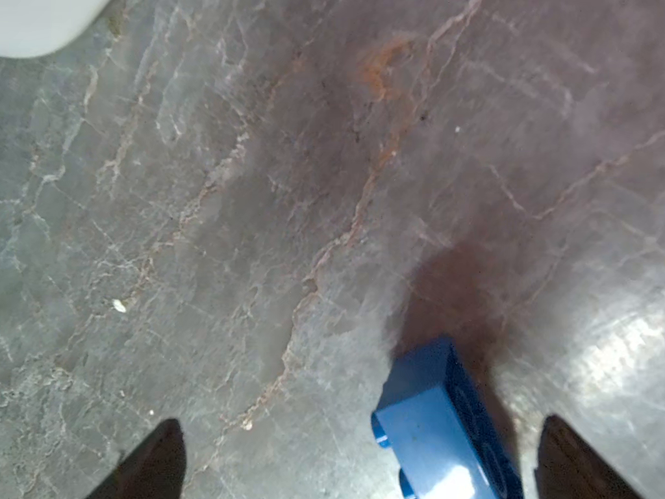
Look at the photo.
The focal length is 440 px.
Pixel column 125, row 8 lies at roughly 15.3 centimetres from the camera.
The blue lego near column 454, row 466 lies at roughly 11.2 centimetres from the camera.
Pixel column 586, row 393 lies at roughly 12.8 centimetres from the camera.
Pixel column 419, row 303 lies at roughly 13.9 centimetres from the camera.
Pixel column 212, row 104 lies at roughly 14.9 centimetres from the camera.
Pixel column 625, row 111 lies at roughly 11.1 centimetres from the camera.
